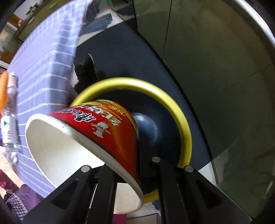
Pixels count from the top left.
The z-distance from the camera to the point at (151, 112) is 7.8 in.
The camera sees the point at (61, 40) at a depth of 6.2 in.
The camera is separated from the point at (180, 156) by 5.9 in.
The estimated depth of the point at (128, 93) from the camera is 7.1 in.
The point at (197, 174) sits 2.2 in from the camera.
The z-distance from the camera to the point at (163, 172) is 2.5 in.
The distance from the camera to the point at (81, 43) is 38.4 in.
distance from the point at (151, 112) to the point at (163, 172) is roughly 5.6 in
